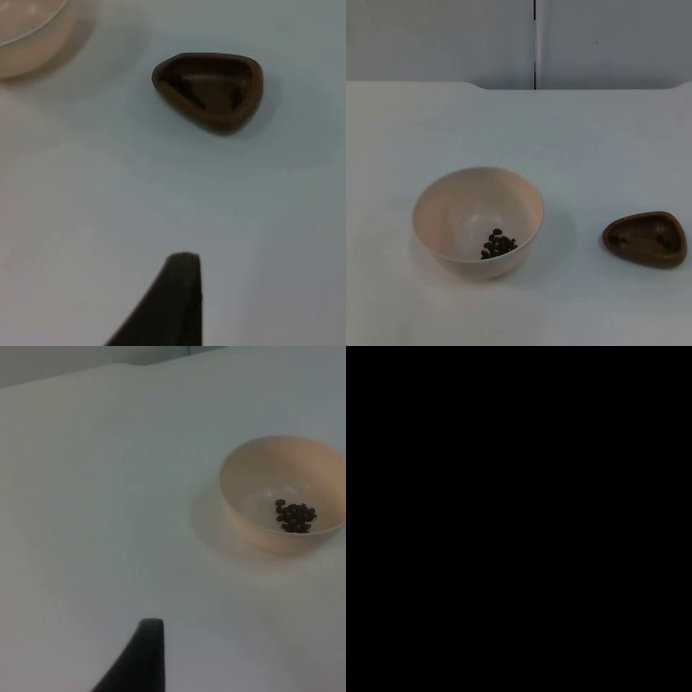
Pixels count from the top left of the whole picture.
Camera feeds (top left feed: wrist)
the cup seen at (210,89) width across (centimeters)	8.9
